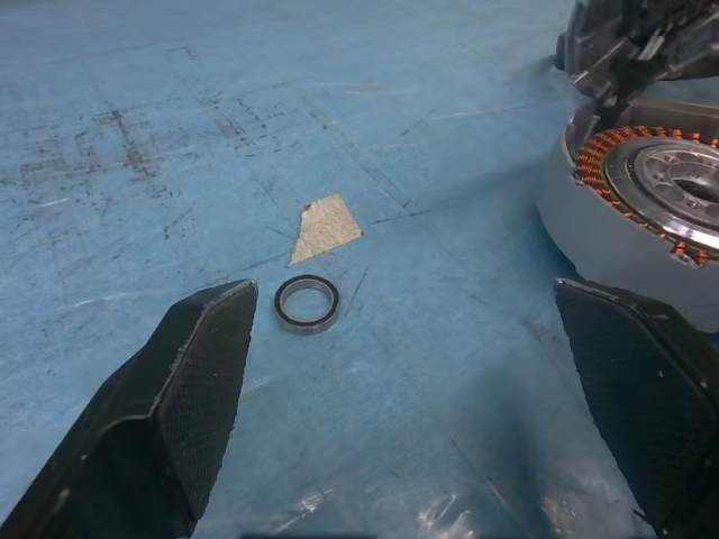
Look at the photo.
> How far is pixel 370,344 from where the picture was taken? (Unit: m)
0.129 m.
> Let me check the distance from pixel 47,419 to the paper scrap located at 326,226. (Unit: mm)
99 mm.
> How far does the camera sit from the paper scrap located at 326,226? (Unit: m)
0.161 m.
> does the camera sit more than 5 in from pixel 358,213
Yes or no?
Yes.
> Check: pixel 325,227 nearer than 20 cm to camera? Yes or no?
Yes.
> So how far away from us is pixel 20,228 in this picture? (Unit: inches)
6.1 in.
